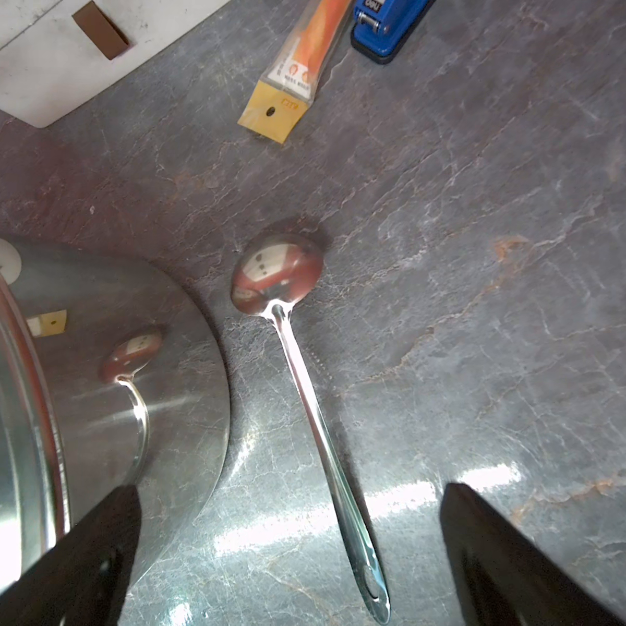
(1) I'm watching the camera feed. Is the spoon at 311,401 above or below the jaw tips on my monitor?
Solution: above
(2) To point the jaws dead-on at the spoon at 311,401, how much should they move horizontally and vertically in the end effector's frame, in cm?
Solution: right by 1.7 centimetres, then down by 8.7 centimetres
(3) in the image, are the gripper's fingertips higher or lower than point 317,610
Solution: higher
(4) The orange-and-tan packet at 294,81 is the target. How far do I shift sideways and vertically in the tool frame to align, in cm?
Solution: right by 0.4 centimetres, then up by 11.2 centimetres
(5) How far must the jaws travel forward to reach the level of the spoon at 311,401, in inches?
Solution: approximately 5.6 inches
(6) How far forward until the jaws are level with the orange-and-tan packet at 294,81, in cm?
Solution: approximately 24.2 centimetres
